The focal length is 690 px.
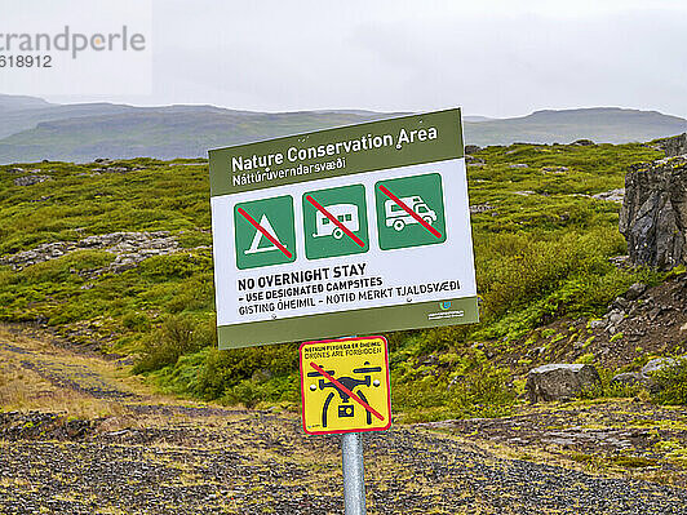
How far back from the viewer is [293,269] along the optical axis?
3.43 metres

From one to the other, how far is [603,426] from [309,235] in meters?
8.53

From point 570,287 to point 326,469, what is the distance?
10.8 metres

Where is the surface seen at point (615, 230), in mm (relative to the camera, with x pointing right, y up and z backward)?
(8756, 874, -22109)

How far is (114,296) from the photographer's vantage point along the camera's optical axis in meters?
35.8

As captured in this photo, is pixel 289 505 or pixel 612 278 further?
pixel 612 278

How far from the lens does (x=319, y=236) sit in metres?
3.40

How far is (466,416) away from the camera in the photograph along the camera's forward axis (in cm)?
1262

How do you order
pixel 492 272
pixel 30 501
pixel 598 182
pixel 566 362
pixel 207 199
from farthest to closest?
pixel 207 199 → pixel 598 182 → pixel 492 272 → pixel 566 362 → pixel 30 501

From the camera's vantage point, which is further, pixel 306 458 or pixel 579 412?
pixel 579 412

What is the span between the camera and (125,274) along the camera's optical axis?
39.2 meters

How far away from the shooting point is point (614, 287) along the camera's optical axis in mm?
16285

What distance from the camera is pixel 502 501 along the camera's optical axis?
702 centimetres

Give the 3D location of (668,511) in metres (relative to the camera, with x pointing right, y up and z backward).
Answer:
(3.08, -2.41, -6.50)

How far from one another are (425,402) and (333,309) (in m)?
11.4

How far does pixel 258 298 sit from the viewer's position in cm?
351

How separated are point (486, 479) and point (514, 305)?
1108 cm

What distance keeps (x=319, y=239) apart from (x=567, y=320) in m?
14.2

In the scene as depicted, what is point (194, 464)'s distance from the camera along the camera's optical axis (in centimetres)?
849

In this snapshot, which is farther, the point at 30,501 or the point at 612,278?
the point at 612,278

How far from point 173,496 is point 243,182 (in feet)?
15.3

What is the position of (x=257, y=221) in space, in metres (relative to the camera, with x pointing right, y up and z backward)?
(-0.44, 0.19, -3.54)

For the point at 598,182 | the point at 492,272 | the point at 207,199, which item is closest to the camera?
the point at 492,272
